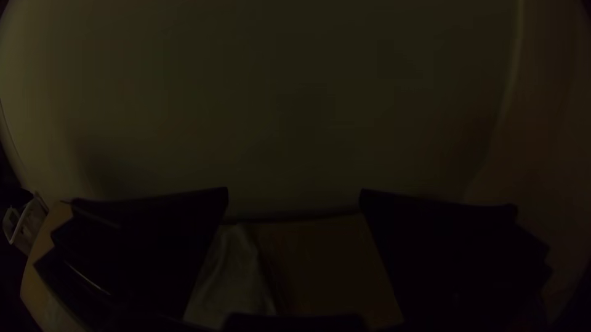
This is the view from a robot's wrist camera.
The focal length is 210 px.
- less depth (the point at x=455, y=184 vs the point at x=348, y=88): The point at x=348, y=88
- range delta the point at x=452, y=112 minus the point at x=368, y=272: 0.05 metres
- the t-shirt near x=231, y=276 range from camera: 0.29 metres
- Euclidean distance the point at x=243, y=138 to the t-shirt near x=231, y=276: 0.23 metres
- the point at x=297, y=167 observed depth: 0.36 metres
- direct distance the point at x=368, y=272–the point at x=452, y=112: 0.33 metres
- depth to the point at x=209, y=291: 0.26 metres
- distance from camera to the point at x=243, y=138: 0.32 metres
